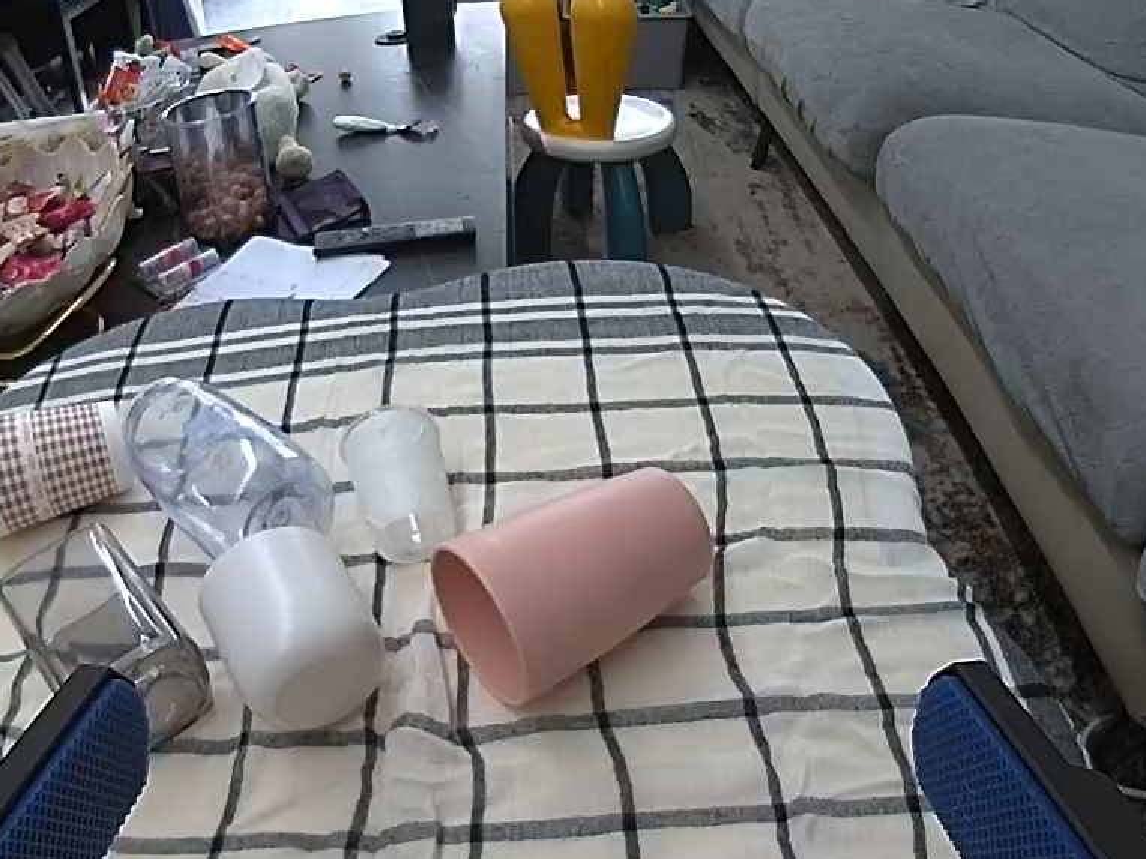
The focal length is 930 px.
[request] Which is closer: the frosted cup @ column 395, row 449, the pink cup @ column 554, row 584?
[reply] pink cup
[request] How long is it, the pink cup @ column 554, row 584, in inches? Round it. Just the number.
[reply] 5
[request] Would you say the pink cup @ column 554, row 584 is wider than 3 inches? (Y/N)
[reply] N
